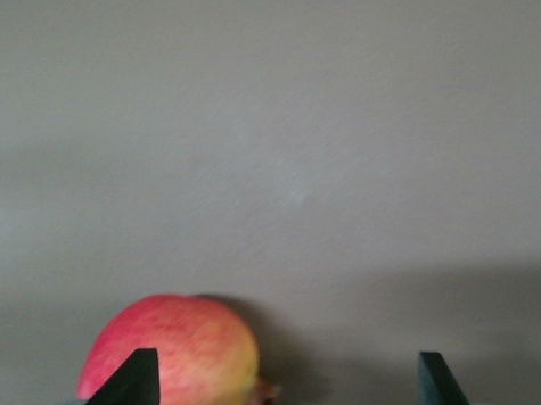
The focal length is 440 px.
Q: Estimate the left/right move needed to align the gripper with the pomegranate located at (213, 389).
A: Left 3.2 centimeters.
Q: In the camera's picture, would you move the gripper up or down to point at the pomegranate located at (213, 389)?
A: Down.
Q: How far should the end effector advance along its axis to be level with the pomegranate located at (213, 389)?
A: 0.8 centimeters.
